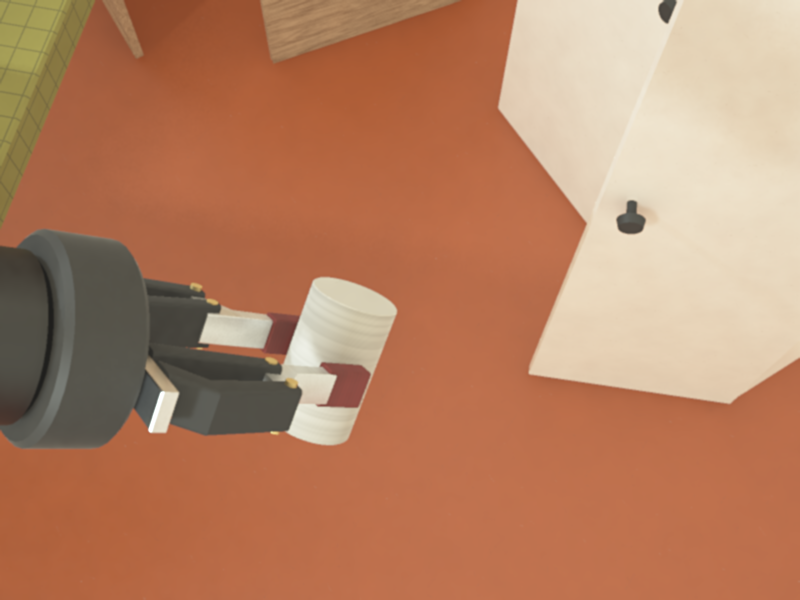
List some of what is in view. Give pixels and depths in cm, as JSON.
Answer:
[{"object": "cylinder", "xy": [337, 338], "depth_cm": 36.4}]

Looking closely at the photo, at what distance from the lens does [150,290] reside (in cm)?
36.7

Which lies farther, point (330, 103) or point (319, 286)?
point (330, 103)

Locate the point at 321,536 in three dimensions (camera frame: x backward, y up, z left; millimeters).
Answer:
(-1284, -318, 106)

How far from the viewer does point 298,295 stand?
1.424 m

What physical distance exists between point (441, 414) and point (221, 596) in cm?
38.4

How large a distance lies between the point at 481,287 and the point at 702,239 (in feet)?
1.695

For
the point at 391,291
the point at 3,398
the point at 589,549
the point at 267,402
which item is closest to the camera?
the point at 3,398

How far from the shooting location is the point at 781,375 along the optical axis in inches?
54.45

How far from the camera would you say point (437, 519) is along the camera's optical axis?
50.97 inches

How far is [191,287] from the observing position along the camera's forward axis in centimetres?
37.9

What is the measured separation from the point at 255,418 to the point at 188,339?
6.6 centimetres

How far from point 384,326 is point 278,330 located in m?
0.046

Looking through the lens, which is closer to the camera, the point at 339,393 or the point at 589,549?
the point at 339,393

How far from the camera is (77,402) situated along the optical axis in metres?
0.285

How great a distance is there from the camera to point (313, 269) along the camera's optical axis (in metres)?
1.442

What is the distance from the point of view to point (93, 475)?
4.308 feet

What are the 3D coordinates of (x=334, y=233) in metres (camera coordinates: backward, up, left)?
(-1.467, 0.102, 0.101)
